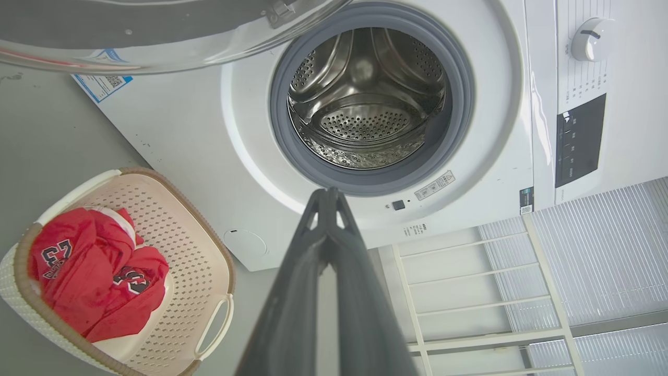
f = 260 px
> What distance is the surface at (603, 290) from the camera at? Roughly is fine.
approximately 169 cm
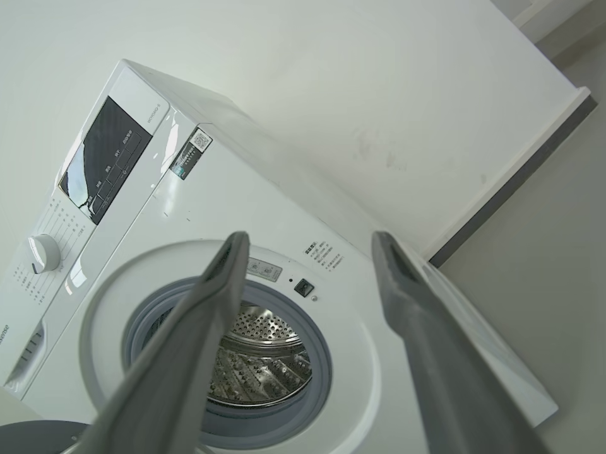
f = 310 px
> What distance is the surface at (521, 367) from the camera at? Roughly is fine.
approximately 57 cm
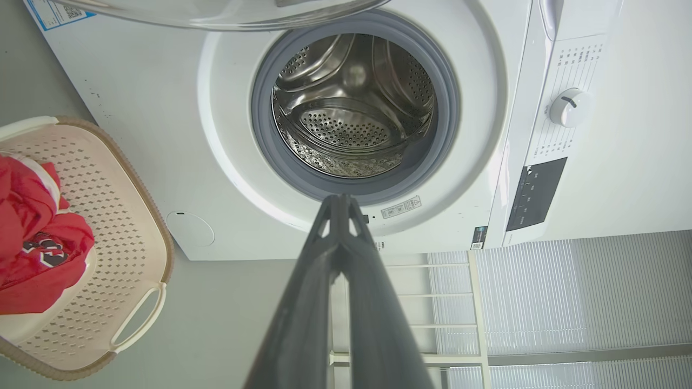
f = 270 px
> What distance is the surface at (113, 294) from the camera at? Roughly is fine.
approximately 43 cm
